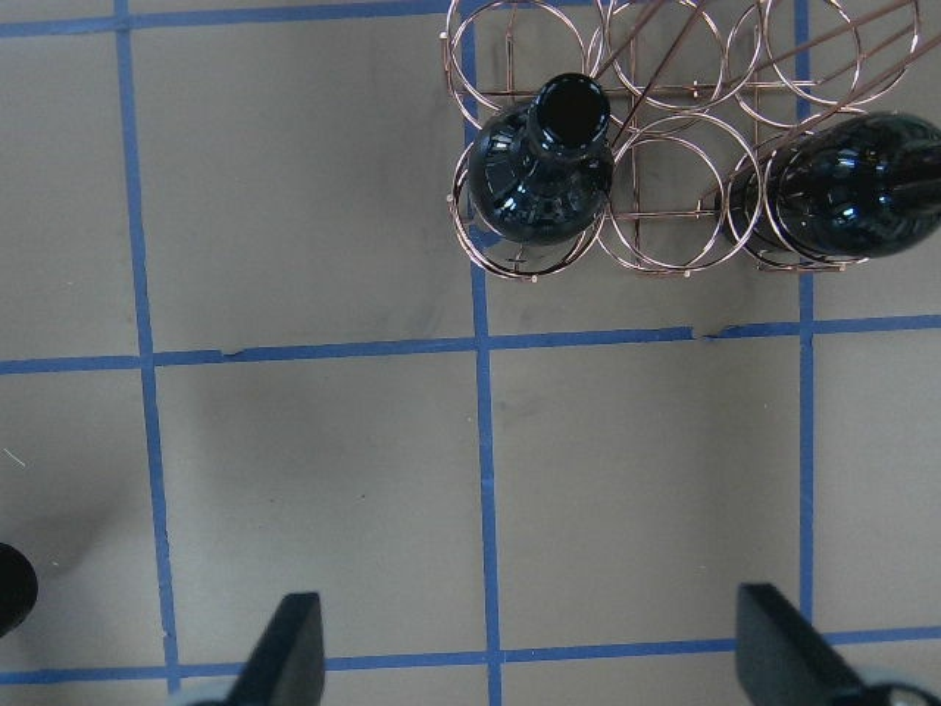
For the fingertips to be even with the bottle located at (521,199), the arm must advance 17 cm.
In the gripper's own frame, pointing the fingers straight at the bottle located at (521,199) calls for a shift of 1 cm to the right and 12 cm up.
